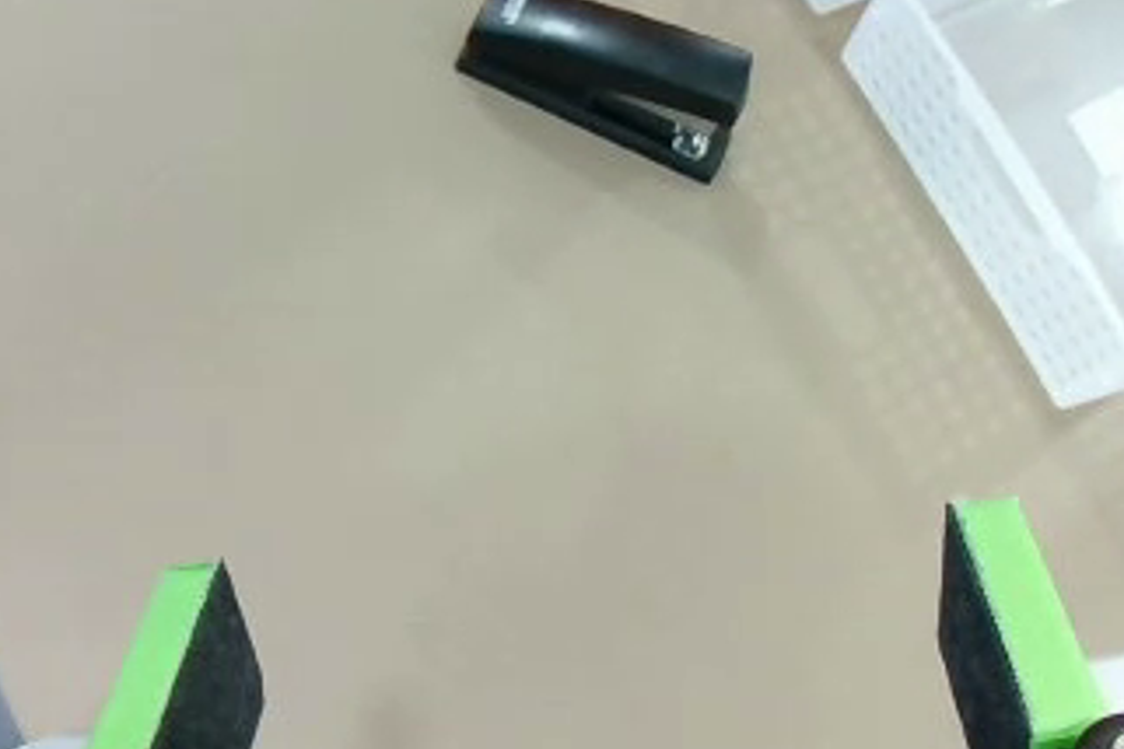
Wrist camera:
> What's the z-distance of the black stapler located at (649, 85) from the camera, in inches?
19.5 inches
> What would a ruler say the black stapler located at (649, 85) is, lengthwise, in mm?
109 millimetres
